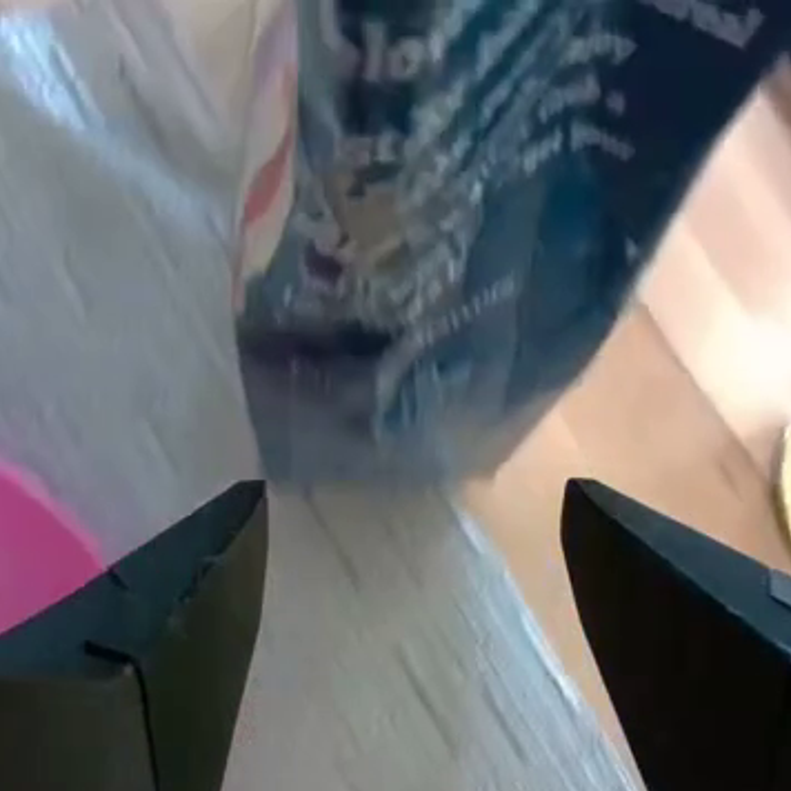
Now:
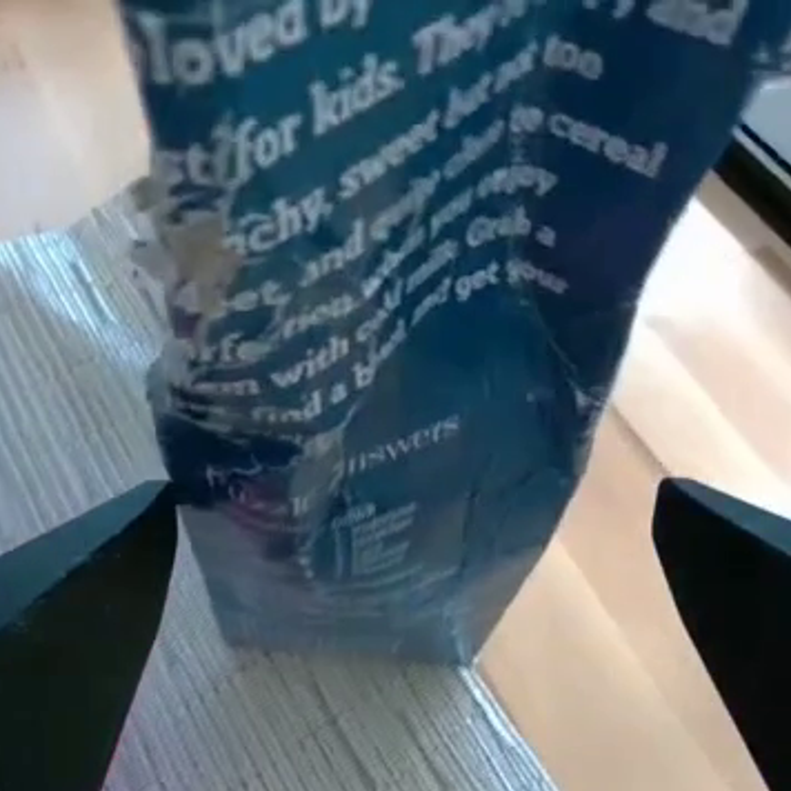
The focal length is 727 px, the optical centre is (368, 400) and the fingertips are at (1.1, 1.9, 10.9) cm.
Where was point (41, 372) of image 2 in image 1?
[29, 176]
